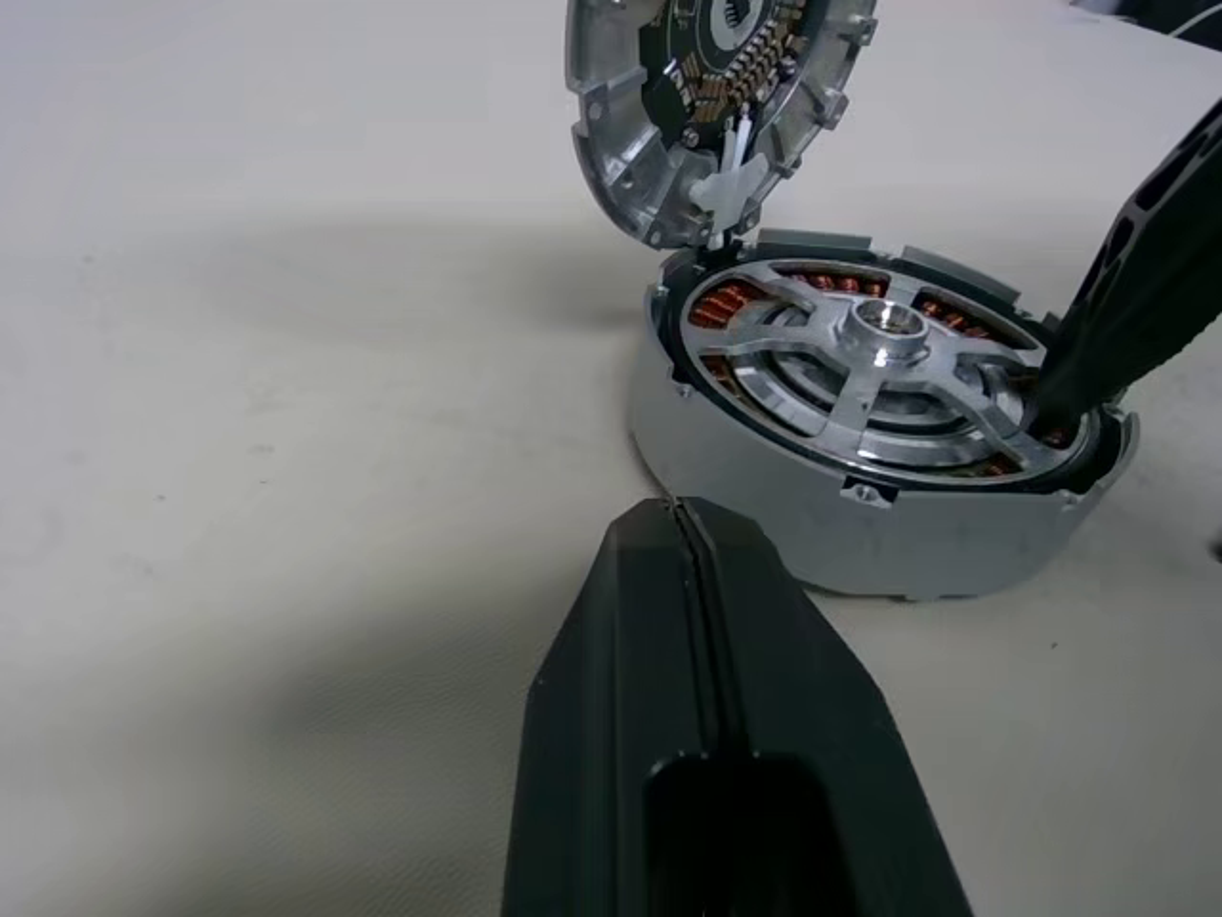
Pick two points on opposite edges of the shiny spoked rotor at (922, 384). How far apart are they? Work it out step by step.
Real size ~ 8.1 cm
Endpoints: (680, 313), (1096, 435)
Size in pixels = sqrt((1096 - 680)**2 + (435 - 313)**2) = 434 px
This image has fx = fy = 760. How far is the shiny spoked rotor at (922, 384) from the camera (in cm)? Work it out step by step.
Distance from the camera = focal length * real size / size in pixels = 760 * 8.1 / 434 = 14.2 cm
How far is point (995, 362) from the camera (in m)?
0.151
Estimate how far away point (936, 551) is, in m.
0.127
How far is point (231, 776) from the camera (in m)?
0.098
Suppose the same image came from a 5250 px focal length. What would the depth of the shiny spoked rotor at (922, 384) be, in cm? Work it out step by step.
Distance from the camera = focal length * real size / size in pixels = 5250 * 8.1 / 434 = 98.0 cm
